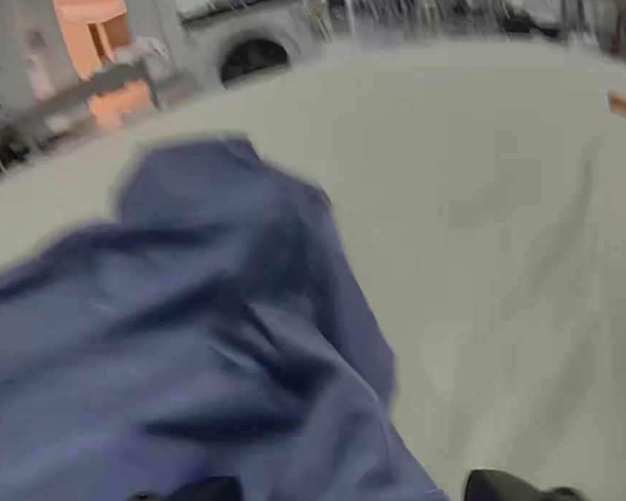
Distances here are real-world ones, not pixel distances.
Between pixel [193, 154] and pixel [379, 65], the distance is 55.3 cm.
The distance from the camera to pixel [617, 195] is 24.2 cm.
Looking at pixel [596, 247] and pixel [258, 492], the one further back is pixel [596, 247].
In this image, the depth of pixel [606, 382] is roughly 13.5 cm.
Of pixel [379, 65] and pixel [308, 254], the one farther from the camera is pixel [379, 65].
The scene depth at pixel [193, 154] is 36.1 cm.
The 3D distance between pixel [617, 195] and pixel [258, 492] comes to 29.7 cm.
